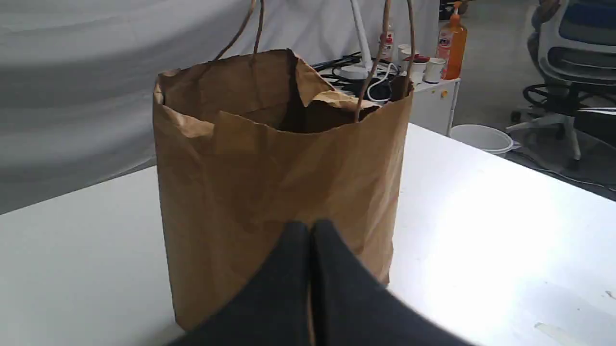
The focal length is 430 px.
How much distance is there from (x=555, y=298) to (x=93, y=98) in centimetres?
117.3

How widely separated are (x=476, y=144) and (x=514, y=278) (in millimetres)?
1596

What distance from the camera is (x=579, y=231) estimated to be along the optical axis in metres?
0.628

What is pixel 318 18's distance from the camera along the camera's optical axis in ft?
5.297

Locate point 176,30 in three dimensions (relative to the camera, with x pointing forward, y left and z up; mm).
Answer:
(1298, 377, 349)

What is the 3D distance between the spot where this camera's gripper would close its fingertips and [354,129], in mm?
196

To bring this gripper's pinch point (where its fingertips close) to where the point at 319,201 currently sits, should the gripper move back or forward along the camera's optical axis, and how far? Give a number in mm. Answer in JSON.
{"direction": "forward", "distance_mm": 204}

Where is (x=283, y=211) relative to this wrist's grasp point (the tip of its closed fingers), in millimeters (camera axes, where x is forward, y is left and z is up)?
(201, 16, -18)

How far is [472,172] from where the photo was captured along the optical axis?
0.777m

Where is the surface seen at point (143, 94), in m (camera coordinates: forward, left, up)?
(1.312, 0.481, 0.160)

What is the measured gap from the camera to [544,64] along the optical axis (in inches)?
87.77

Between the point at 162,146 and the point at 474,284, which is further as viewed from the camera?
the point at 474,284

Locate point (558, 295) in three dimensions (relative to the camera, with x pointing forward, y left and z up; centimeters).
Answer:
(51.6, -30.1, -17.5)

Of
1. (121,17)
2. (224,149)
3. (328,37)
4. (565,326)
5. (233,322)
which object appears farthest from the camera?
(328,37)

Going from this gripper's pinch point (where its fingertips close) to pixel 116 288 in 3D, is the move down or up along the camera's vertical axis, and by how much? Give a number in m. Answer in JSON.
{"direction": "down", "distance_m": 0.137}

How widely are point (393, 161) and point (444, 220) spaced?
0.319 meters

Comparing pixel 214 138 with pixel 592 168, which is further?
pixel 592 168

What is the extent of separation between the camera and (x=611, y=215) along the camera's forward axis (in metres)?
0.667

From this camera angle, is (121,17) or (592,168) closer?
(121,17)

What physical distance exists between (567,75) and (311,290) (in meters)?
2.502

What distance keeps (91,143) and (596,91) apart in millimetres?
2416

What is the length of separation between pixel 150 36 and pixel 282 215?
42.73 inches

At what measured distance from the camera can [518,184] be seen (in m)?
0.745

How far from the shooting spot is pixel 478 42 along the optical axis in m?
3.801

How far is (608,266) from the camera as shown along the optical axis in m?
0.563

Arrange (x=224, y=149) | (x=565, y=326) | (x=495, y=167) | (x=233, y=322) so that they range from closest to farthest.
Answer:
(x=233, y=322) < (x=224, y=149) < (x=565, y=326) < (x=495, y=167)

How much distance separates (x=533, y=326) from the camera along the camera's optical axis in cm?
47.5
